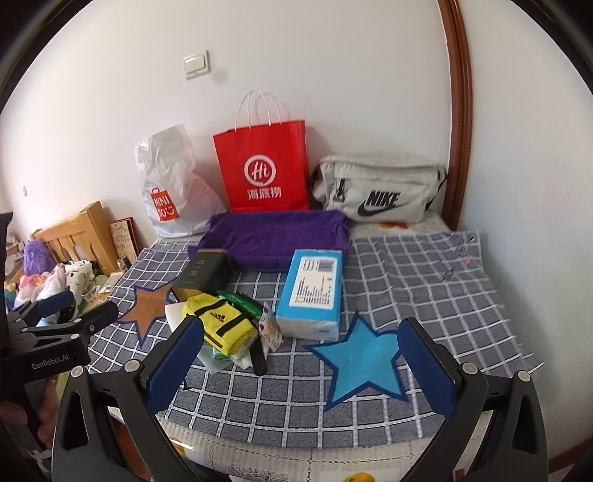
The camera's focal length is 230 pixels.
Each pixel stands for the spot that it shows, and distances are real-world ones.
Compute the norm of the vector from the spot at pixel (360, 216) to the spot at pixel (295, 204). 181 millimeters
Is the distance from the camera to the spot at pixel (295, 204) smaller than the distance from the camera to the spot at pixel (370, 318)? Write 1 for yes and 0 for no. 0
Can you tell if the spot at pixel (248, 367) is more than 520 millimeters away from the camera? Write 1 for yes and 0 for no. 0
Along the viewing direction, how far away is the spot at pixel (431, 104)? 514 millimeters
